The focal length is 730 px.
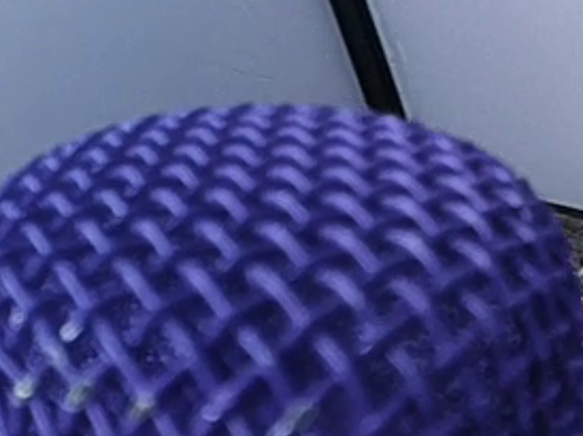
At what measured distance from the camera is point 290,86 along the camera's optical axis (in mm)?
809

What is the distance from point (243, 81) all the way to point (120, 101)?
14.2 centimetres

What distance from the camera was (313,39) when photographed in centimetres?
81.5

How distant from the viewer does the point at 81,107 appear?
2.222 ft

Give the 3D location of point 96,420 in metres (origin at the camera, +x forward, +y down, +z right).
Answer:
(0.052, 0.015, -0.014)

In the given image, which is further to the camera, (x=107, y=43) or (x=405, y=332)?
(x=107, y=43)

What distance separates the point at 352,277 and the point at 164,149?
2.4 centimetres

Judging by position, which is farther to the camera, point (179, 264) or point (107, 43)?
point (107, 43)

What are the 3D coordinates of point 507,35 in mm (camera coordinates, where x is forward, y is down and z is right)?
(664, -174, 208)

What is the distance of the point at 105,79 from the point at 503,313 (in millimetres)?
673

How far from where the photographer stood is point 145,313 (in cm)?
5.4

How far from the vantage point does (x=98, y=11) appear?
667mm

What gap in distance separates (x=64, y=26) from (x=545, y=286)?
26.04 inches

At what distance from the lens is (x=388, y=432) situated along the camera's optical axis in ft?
0.171

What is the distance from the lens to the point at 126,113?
0.705 metres

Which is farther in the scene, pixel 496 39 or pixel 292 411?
pixel 496 39

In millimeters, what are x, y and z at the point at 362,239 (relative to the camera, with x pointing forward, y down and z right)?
(59, 2, 6)

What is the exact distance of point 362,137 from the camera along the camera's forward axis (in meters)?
0.071

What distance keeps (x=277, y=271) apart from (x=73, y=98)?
2.162 feet

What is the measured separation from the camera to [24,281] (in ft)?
0.187
